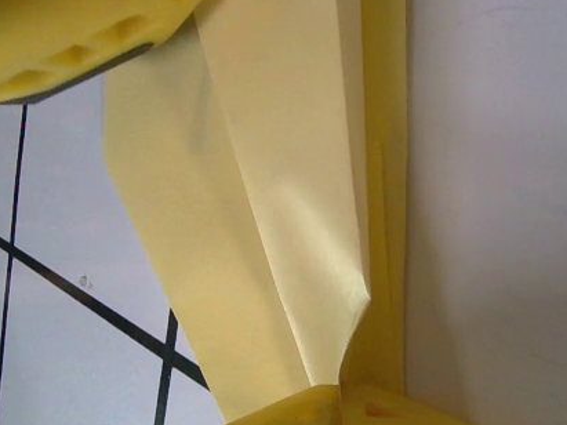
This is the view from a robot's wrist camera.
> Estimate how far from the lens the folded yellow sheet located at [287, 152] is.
The folded yellow sheet located at [287, 152] sits about 94 mm away.
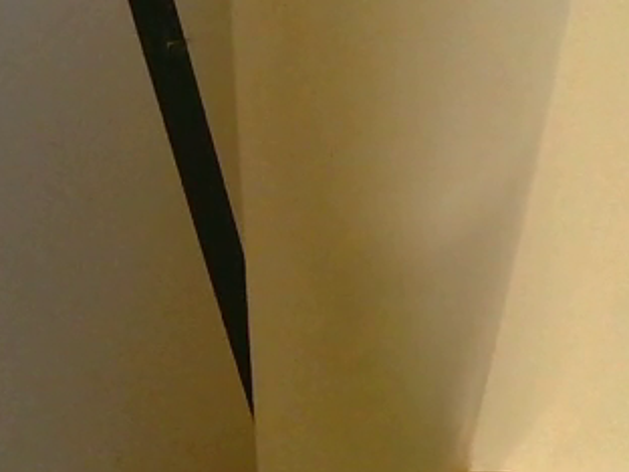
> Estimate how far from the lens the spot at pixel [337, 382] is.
The spot at pixel [337, 382] sits about 80 mm away.
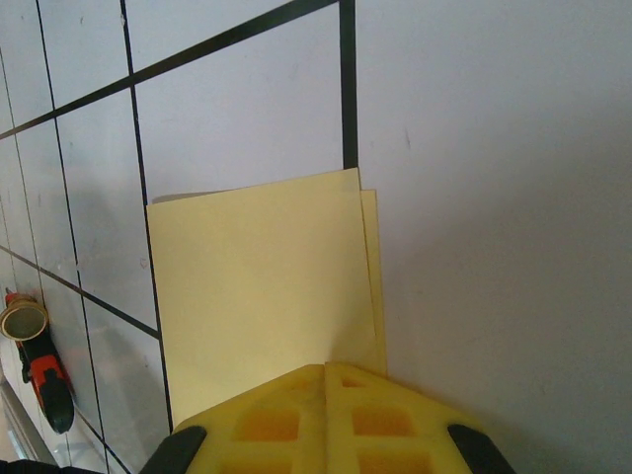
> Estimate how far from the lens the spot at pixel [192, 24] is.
The spot at pixel [192, 24] sits about 111 mm away.
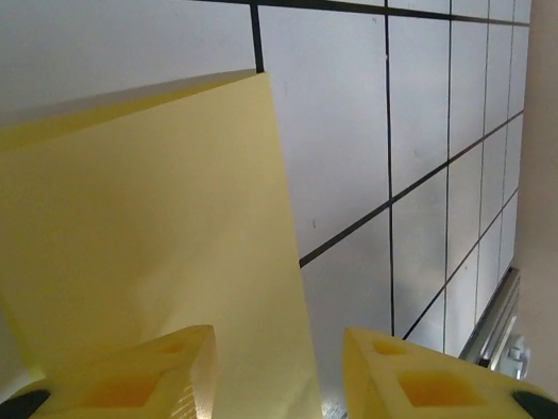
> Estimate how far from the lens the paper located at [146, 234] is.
The paper located at [146, 234] sits about 113 mm away.
